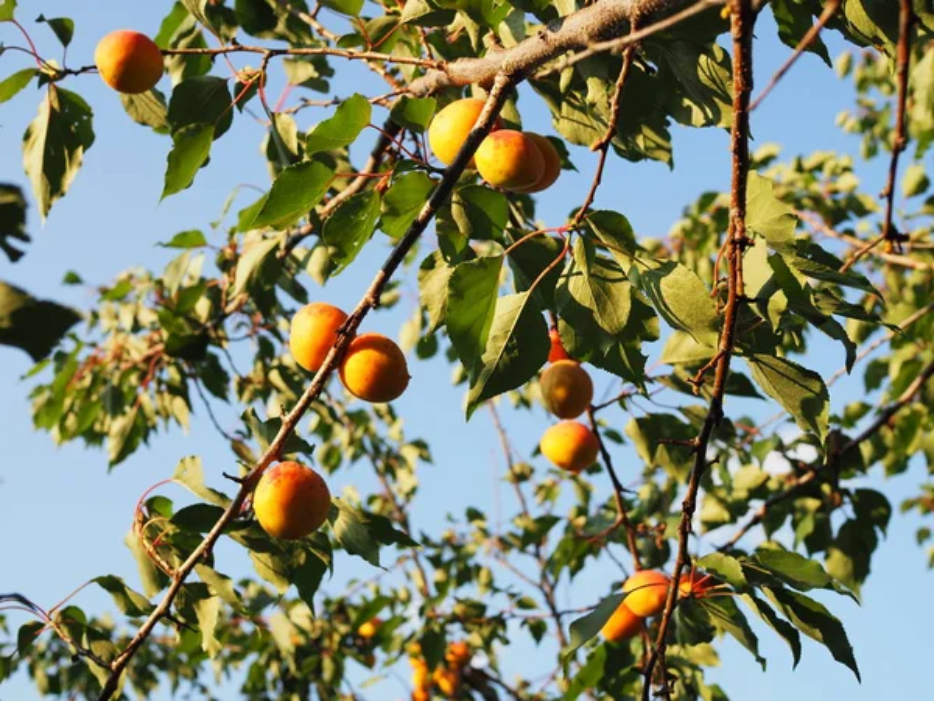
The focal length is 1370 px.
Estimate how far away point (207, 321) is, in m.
1.073
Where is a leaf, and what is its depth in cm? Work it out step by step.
Location: (56, 145)
Edges: (42, 218), (69, 92)
Apparent size = sqrt((69 - 42)^2 + (218 - 92)^2) = 129 px
Physical size ≈ 7.7 cm
Distance from the camera = focal length * physical size / apparent size = 1370 * 7.7 / 129 = 81.8 cm
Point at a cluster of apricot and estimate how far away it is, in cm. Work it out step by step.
Location: (567, 407)
Edges: (554, 329), (573, 472)
Apparent size = sqrt((573 - 554)^2 + (472 - 329)^2) = 144 px
Physical size ≈ 8.9 cm
Distance from the camera = focal length * physical size / apparent size = 1370 * 8.9 / 144 = 84.7 cm
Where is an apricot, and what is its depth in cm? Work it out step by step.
Location: (291, 500)
Edges: (287, 538), (294, 461)
Apparent size = sqrt((294 - 287)^2 + (538 - 461)^2) = 77 px
Physical size ≈ 3.9 cm
Distance from the camera = focal length * physical size / apparent size = 1370 * 3.9 / 77 = 69.4 cm
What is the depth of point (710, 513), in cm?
105.1
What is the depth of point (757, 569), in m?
0.709
